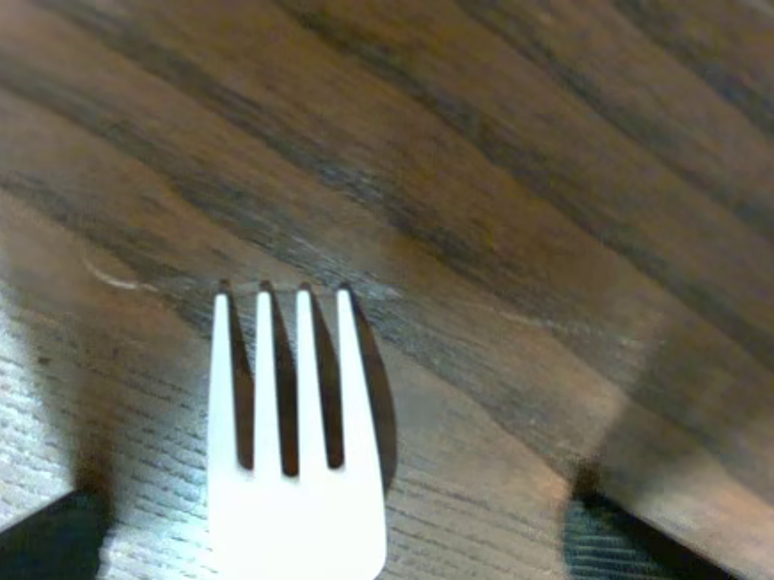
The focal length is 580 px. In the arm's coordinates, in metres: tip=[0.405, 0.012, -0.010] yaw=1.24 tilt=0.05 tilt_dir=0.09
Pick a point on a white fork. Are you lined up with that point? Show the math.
White fork: at (297, 525)
Spot straight below the gripper: (322, 523)
Offset right in the picture ≈ -0.004 m
Offset up in the picture ≈ 0.006 m
Picture right, in the arm's axes = (cos(yaw), sin(yaw)) = (cos(1.24), sin(1.24)) = (0.325, 0.946)
Picture up, in the arm's axes = (-sin(yaw), cos(yaw)) = (-0.946, 0.325)
Move = offset right * picture right + offset up * picture up = -0.004 * (0.325, 0.946) + 0.006 * (-0.946, 0.325) = (-0.007, -0.002) m
Target = tip + move = (0.405, 0.012) + (-0.007, -0.002) = (0.398, 0.010) m
Distance to move = sqrt((-0.007)^2 + (-0.002)^2) = 0.007 m
Lined up (within 0.02 m)? 0.007 < 0.02, so yes
